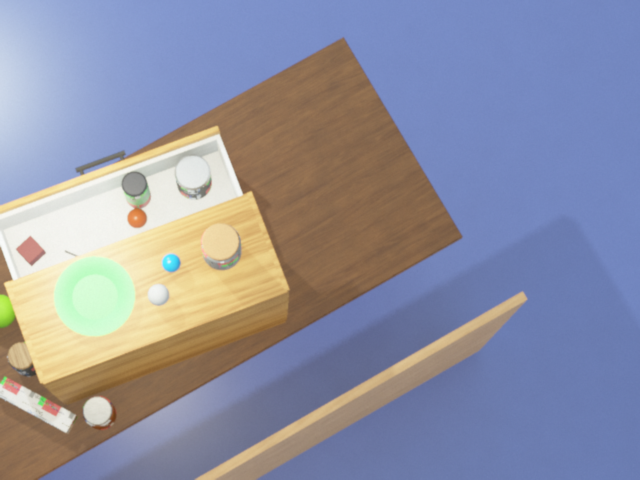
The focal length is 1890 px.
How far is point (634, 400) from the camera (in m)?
4.909
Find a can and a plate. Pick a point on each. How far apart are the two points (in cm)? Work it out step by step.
Can: at (136, 189), depth ≈ 380.7 cm
Plate: at (94, 296), depth ≈ 375.1 cm
Gap in the image plane ≈ 22.7 cm
Depth gap = 380.7 - 375.1 = 5.6 cm
Straight-line distance = √(gap in the image plane² + depth gap²) = √(22.7² + 5.6²) = 23.4 cm
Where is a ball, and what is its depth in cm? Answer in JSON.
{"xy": [137, 218], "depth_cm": 388.9}
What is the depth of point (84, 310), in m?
3.745
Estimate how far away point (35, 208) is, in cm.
384.2
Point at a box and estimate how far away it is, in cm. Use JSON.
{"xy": [37, 405], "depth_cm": 412.7}
